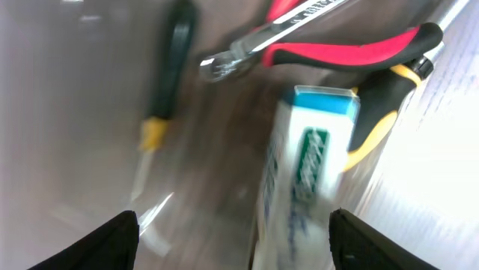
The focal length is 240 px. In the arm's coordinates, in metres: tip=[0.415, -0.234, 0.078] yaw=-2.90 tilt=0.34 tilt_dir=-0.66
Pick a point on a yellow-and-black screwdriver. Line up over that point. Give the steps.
Yellow-and-black screwdriver: pixel (177, 38)
Going straight down, the gripper lands at: (264, 162)
Gap right in the image ≈ -0.058 m
Gap up in the image ≈ 0.083 m
Image right, in the arm's axes = (cos(yaw), sin(yaw)) = (cos(-2.90), sin(-2.90)) = (-0.971, -0.239)
Image up, in the arm's axes = (-sin(yaw), cos(yaw)) = (0.239, -0.971)
Move = gap right * image right + gap up * image up = -0.058 * (-0.971, -0.239) + 0.083 * (0.239, -0.971) = (0.076, -0.067) m
Target = tip + move = (0.415, -0.234) + (0.076, -0.067) = (0.491, -0.301) m
Distance to move = sqrt(0.076^2 + (-0.067)^2) = 0.101 m
Lined up already (within 0.02 m)? 0.101 >= 0.02, so no
